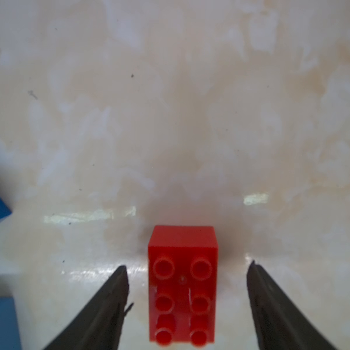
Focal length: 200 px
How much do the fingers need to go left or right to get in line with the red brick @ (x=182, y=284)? Left: 4 millimetres.
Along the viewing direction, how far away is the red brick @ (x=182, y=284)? About 83 millimetres.
